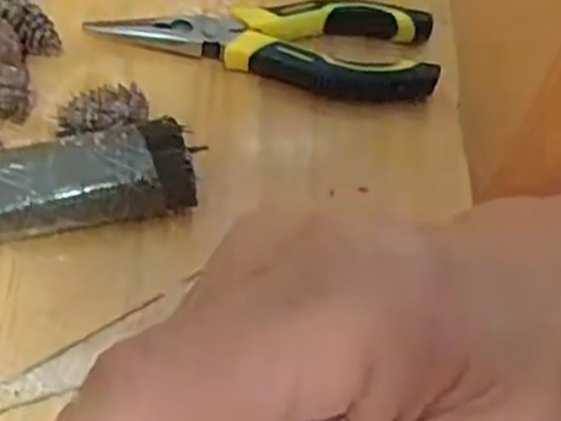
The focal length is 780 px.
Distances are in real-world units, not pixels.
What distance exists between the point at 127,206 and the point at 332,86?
0.374 feet

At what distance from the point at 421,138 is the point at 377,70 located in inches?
1.53

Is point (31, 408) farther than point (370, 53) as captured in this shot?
No

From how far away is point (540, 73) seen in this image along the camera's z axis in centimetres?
57.3

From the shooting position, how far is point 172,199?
303mm

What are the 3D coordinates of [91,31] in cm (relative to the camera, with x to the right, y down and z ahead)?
(-8.9, -8.5, 36.8)

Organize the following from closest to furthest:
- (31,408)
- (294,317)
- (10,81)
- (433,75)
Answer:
(294,317) < (31,408) < (10,81) < (433,75)

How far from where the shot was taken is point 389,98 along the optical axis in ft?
1.180

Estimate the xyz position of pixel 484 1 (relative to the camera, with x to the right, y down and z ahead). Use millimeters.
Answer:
(136, -140, 531)

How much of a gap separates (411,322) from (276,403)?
0.079ft

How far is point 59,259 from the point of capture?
299 millimetres

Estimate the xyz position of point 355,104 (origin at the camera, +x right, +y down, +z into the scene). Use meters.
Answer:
(0.034, -0.048, 0.360)

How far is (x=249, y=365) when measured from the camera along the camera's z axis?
0.388 feet

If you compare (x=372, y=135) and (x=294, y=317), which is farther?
(x=372, y=135)

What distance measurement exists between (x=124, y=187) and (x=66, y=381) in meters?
0.075

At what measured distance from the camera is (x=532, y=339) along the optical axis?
0.132 meters

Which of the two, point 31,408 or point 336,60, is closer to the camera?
point 31,408

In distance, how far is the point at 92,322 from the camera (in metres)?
0.287

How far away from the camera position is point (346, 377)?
0.390 feet

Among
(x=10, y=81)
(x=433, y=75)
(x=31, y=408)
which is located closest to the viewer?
(x=31, y=408)

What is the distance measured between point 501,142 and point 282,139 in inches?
12.45

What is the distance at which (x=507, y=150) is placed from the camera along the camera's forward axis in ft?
2.033
